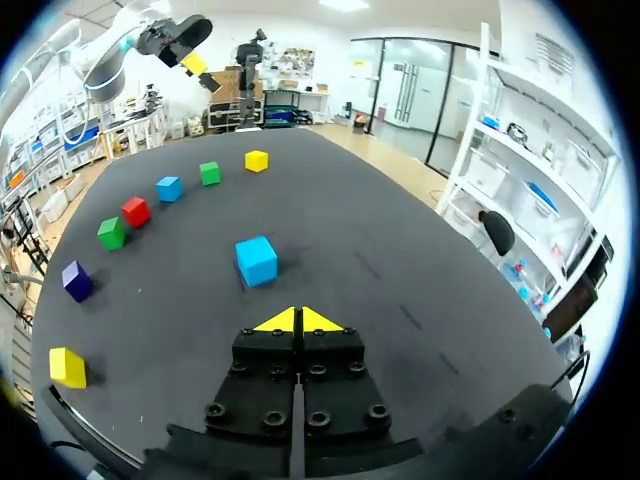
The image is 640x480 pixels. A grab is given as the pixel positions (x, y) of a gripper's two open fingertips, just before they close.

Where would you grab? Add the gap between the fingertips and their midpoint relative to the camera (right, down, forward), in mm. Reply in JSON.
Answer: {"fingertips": [[231, 275], [281, 258]], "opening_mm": 53, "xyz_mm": [-48, 32, 198]}

